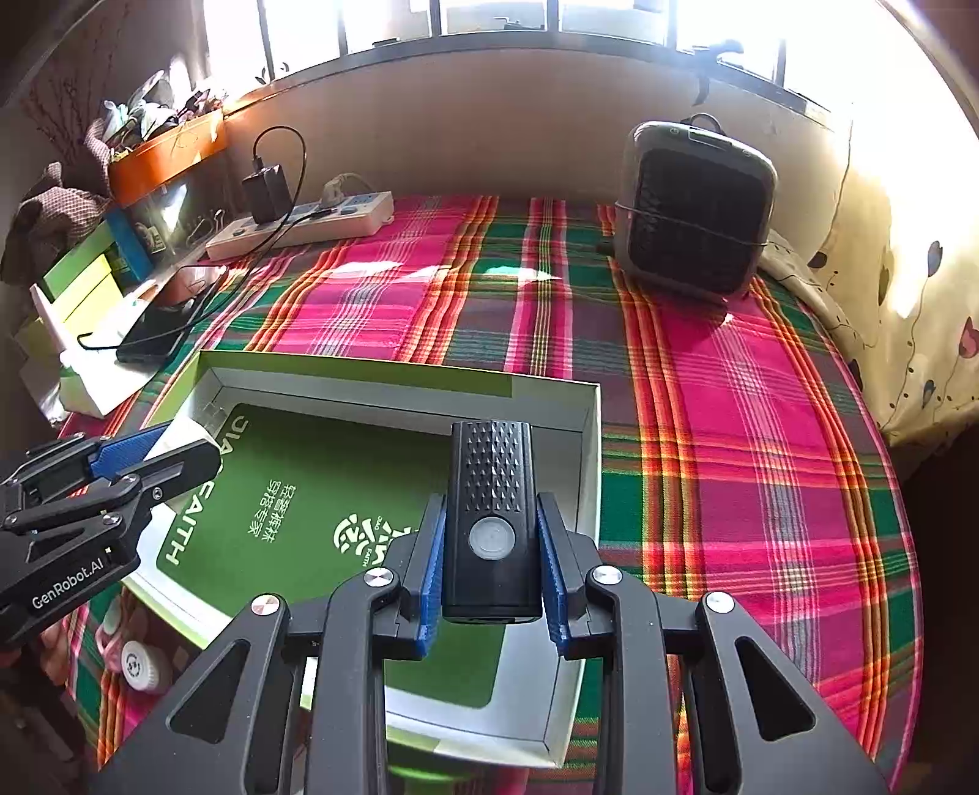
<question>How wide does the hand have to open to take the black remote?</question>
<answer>About 1.0 in, judging by the image.</answer>
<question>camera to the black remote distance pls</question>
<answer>Close to 3.7 in.</answer>
